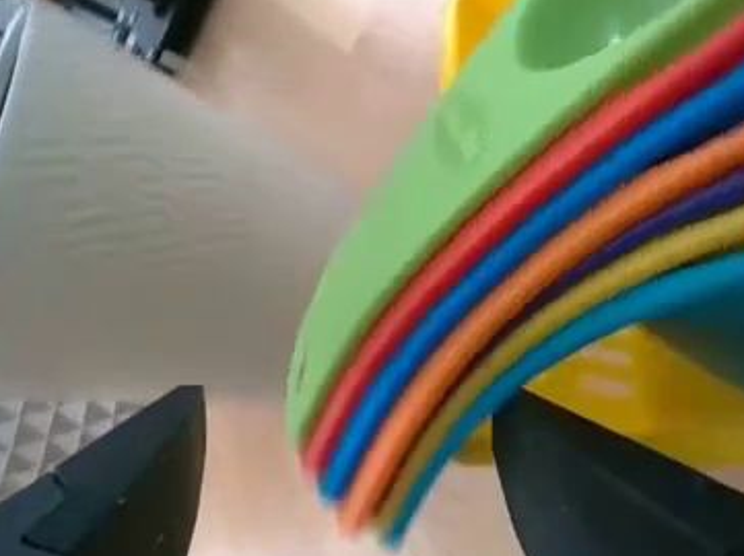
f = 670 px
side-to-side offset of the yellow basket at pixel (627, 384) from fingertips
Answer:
right by 6.3 cm
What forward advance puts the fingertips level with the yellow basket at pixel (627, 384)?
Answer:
3.7 cm
